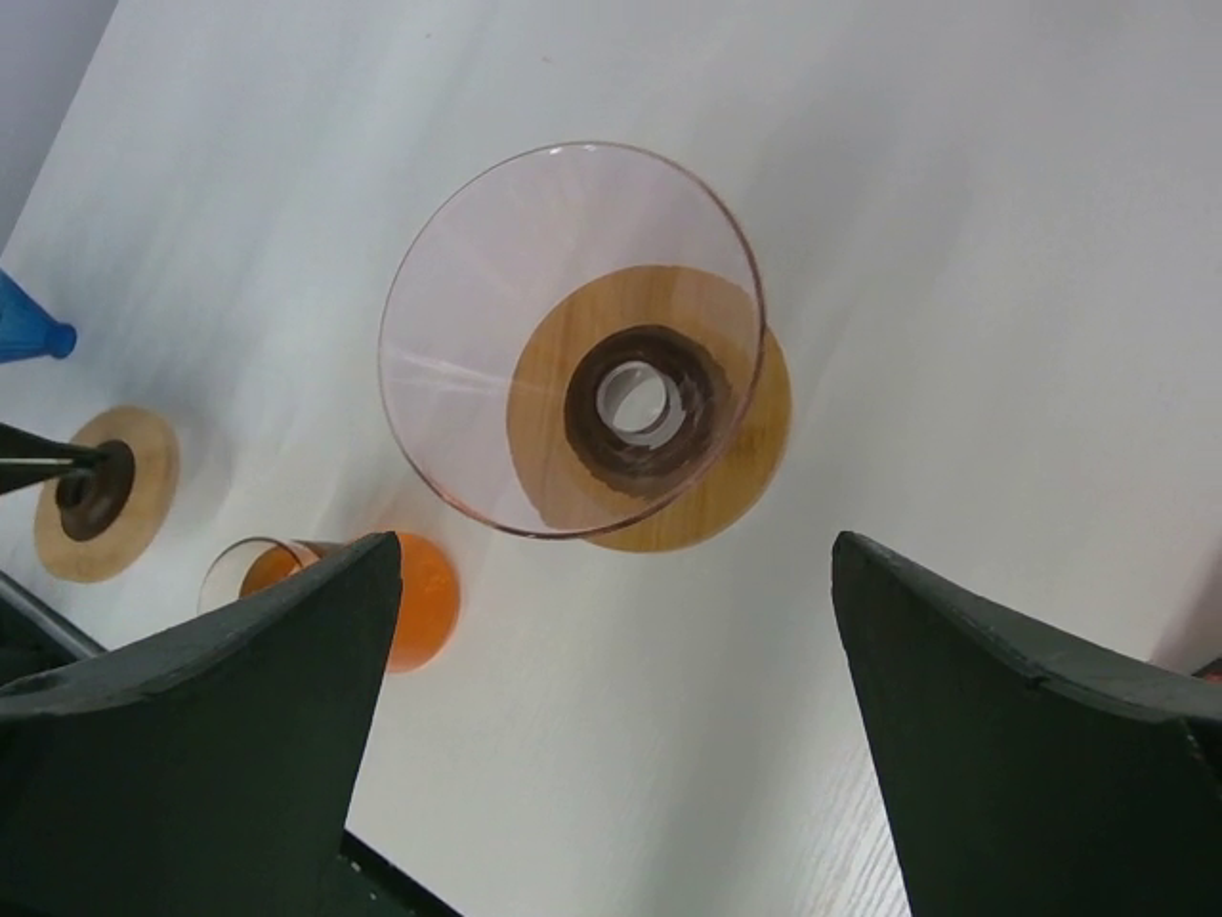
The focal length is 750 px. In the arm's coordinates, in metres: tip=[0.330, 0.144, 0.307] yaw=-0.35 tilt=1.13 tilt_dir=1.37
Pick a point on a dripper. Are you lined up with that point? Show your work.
Dripper: pixel (573, 335)
Going straight down, the gripper lands at: (774, 598)
Offset right in the picture ~ -0.062 m
Offset up in the picture ~ 0.107 m
Picture right, in the arm's axes = (cos(yaw), sin(yaw)) = (cos(-0.35), sin(-0.35)) = (0.939, -0.343)
Picture up, in the arm's axes = (-sin(yaw), cos(yaw)) = (0.343, 0.939)
Move = offset right * picture right + offset up * picture up = -0.062 * (0.939, -0.343) + 0.107 * (0.343, 0.939) = (-0.022, 0.122) m
Target = tip + move = (0.330, 0.144) + (-0.022, 0.122) = (0.308, 0.266) m
Length of the move = sqrt((-0.022)**2 + 0.122**2) = 0.124 m
Lined up (within 0.02 m)? 0.124 >= 0.02, so no
